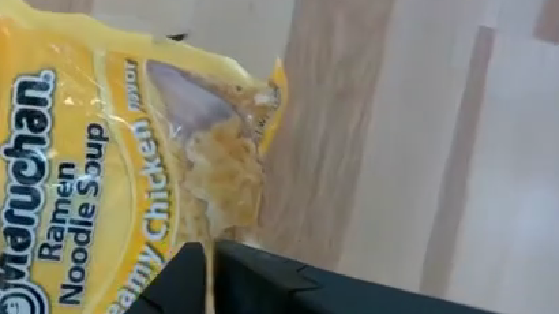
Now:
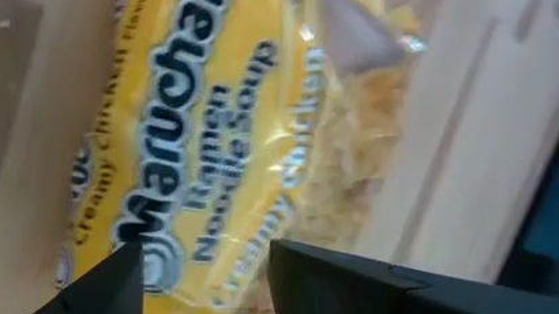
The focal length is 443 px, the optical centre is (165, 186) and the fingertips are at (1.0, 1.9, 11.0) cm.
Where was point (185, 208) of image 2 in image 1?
[42, 261]
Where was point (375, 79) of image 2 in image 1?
[219, 133]
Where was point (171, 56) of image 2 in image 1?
[18, 148]
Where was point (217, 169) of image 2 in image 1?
[64, 228]
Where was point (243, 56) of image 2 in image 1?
[79, 138]
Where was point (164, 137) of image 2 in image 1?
[24, 207]
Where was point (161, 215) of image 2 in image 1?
[19, 266]
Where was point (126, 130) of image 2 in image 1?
out of view
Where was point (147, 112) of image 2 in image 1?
[8, 191]
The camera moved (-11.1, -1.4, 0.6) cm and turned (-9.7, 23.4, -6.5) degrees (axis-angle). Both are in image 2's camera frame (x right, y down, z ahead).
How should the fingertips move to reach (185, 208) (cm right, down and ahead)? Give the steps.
Match in image 1: (42, 261)
Lens distortion: small
Without the rotation = (42, 261) rotated by (9.7, -23.4, 6.5) degrees = (-195, 164)
Shift in x = -195 - 185 = -380 px
Pixels from centre = -195 - 165 = -360 px
Depth = (focal length · move right - pixels from centre · move ahead) / shift = (443 · (-11.1) - (-360) · 0.6) / (-380) = (-4917.3 - (-216)) / (-380) = -4701.3 / (-380) = 12.4 cm
Right of the camera = (x - centre x) · depth / focal length = (185 - 165) · 12.4 / 443 = 0.6 cm
Down from the camera = (y - centre y) · depth / focal length = (208 - 186) · 12.4 / 443 = 0.6 cm
From the fingertips = (right, down, depth) - fingertips = (0.6, 0.6, 12.4) - (1.0, 1.9, 11.0) = (-0.4, -1.3, 1.4) cm
Between the fingers? no
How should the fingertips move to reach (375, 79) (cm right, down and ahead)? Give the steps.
Match in image 1: (219, 133)
Lens distortion: small
Without the rotation = (219, 133) rotated by (9.7, -23.4, 6.5) degrees = (44, 47)
Shift in x = 44 - 375 = -331 px
Pixels from centre = 44 - 165 = -121 px
Depth = (focal length · move right - pixels from centre · move ahead) / shift = (443 · (-11.1) - (-121) · 0.6) / (-331) = (-4917.3 - (-72.6)) / (-331) = -4844.7 / (-331) = 14.6 cm
Right of the camera = (x - centre x) · depth / focal length = (375 - 165) · 14.6 / 443 = 6.9 cm
Down from the camera = (y - centre y) · depth / focal length = (79 - 186) · 14.6 / 443 = -3.5 cm
From the fingertips = (right, down, depth) - fingertips = (6.9, -3.5, 14.6) - (1.0, 1.9, 11.0) = (5.9, -5.4, 3.6) cm
Between the fingers? no
